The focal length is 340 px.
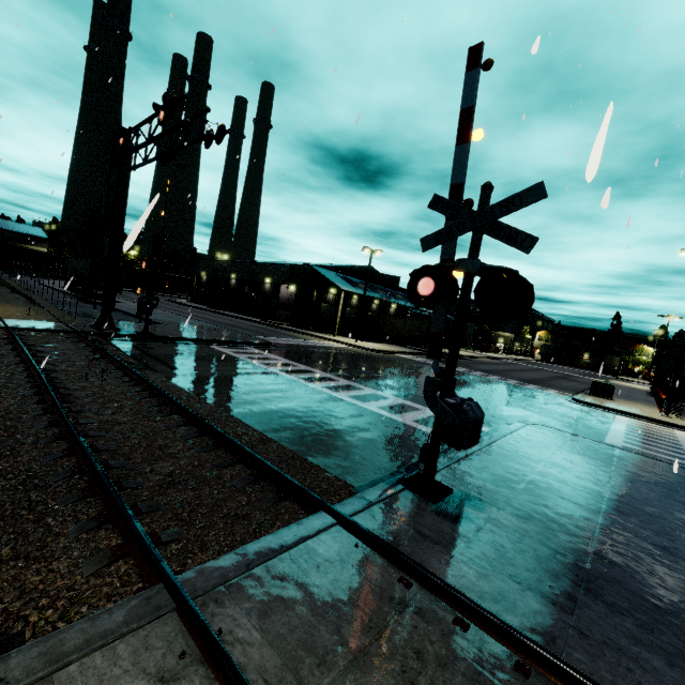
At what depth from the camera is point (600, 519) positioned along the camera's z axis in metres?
5.93

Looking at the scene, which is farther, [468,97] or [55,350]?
[55,350]

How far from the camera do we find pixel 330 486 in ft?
18.8

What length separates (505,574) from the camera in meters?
4.10

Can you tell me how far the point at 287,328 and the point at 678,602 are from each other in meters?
37.3

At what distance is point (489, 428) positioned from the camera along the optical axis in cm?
1174

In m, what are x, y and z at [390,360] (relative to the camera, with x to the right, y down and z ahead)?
(3.84, 1.42, 27.58)

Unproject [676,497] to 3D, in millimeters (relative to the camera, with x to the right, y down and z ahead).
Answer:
(7458, 3448, 7637)

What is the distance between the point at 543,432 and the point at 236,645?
11.5 metres

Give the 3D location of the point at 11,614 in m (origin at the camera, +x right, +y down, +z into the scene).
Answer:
(-2.75, 2.26, 2.84)

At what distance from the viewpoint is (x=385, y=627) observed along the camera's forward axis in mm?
3102

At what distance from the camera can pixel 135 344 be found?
51.4 ft

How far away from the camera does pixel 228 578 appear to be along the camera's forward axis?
10.9ft

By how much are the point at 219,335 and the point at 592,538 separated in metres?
20.7

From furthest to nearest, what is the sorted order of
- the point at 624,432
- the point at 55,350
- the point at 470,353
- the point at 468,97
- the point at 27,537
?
the point at 470,353 > the point at 624,432 > the point at 55,350 > the point at 468,97 > the point at 27,537

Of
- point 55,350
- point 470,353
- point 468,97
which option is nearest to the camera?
point 468,97

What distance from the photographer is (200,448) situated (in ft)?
20.3

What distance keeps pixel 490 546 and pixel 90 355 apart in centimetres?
1293

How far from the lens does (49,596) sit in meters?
3.02

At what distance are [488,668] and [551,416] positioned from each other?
15401mm

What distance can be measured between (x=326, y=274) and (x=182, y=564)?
39.3 m

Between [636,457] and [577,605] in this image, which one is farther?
[636,457]

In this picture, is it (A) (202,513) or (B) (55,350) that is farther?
(B) (55,350)
